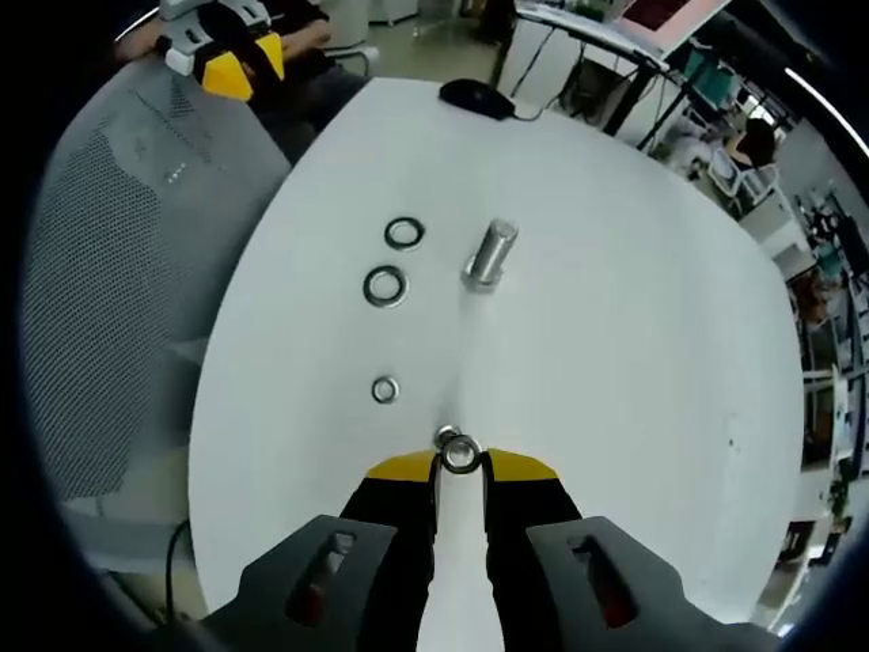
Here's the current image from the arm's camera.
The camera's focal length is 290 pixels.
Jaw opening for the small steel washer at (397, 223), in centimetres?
3.4 cm.
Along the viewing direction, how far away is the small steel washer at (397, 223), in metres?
0.238 m.
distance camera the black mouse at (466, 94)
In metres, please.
0.299 m.
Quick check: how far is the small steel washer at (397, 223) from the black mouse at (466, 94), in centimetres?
24.3 cm.
